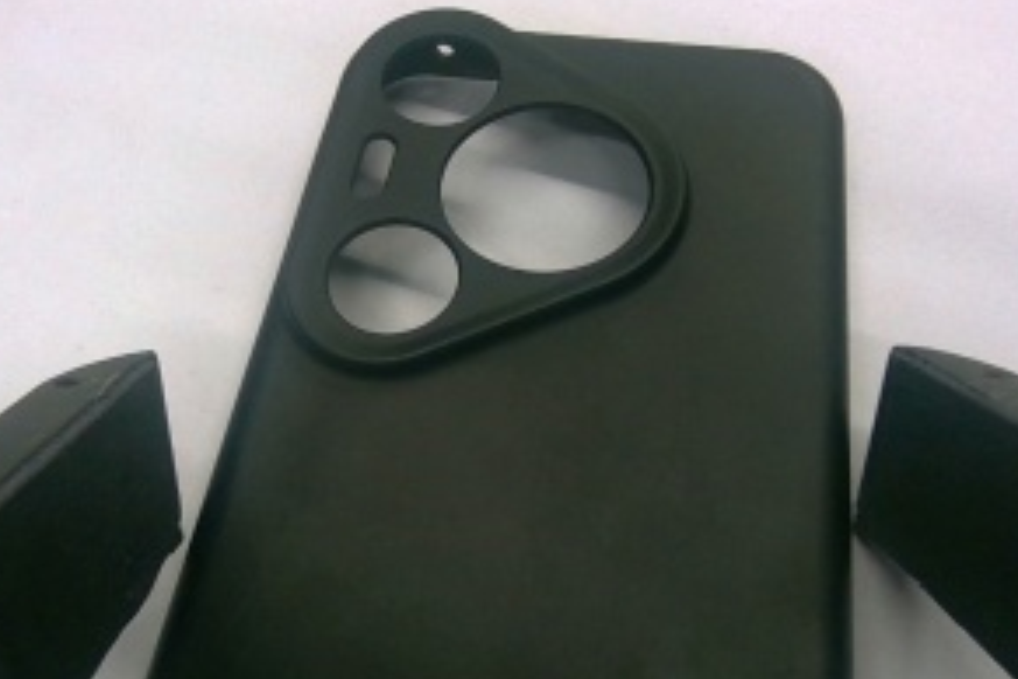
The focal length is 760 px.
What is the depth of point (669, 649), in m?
0.079
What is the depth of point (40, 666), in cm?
6.5
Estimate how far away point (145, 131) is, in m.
0.129
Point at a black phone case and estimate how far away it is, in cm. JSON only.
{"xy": [509, 617], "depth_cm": 8.2}
